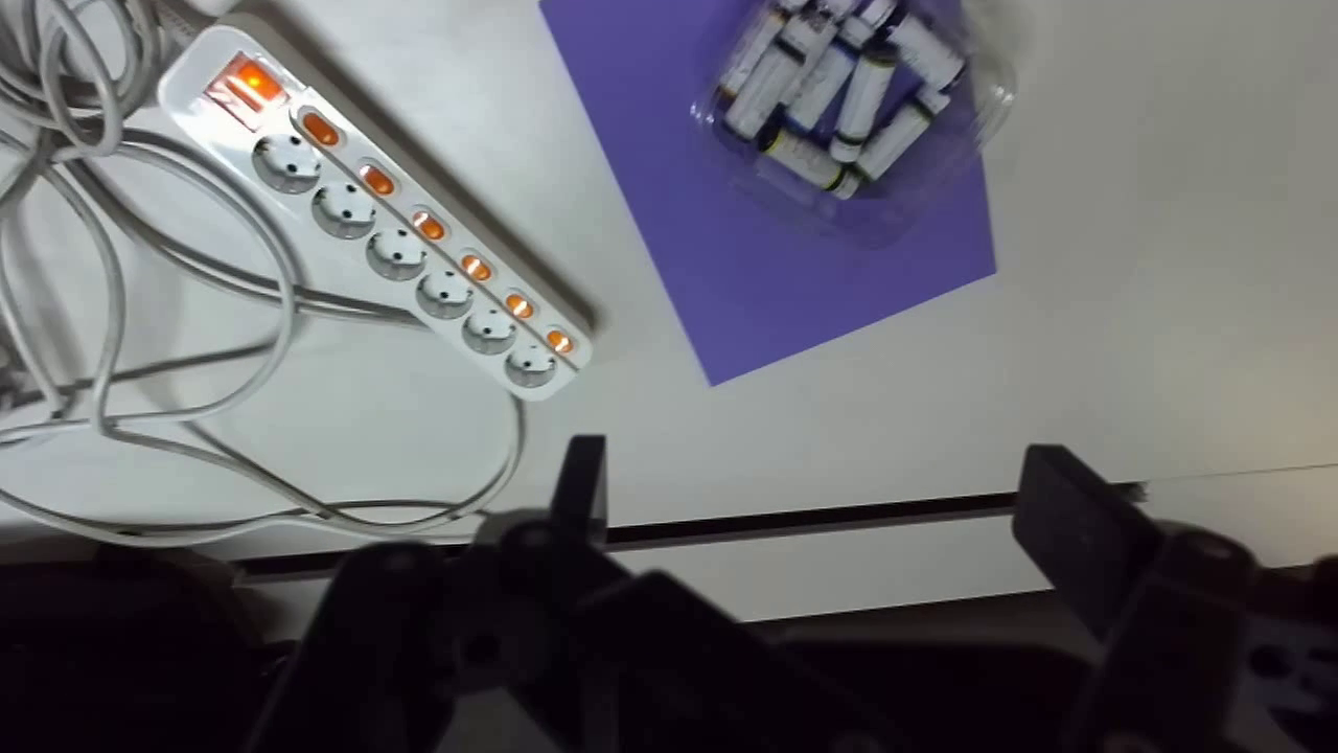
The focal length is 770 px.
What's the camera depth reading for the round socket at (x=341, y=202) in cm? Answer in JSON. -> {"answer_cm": 50.7}
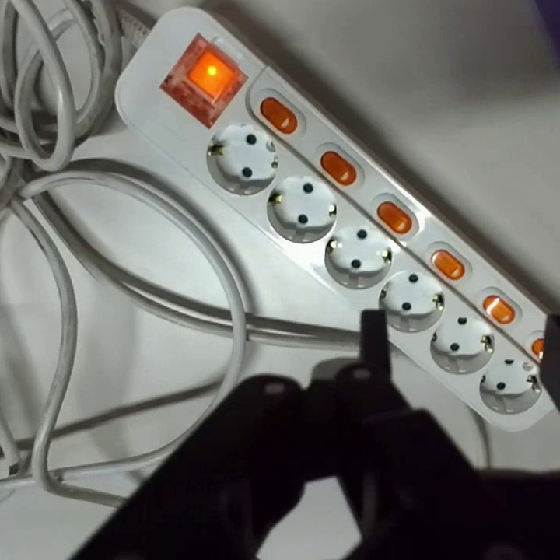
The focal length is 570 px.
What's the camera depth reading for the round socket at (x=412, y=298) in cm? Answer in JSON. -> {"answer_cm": 34.8}
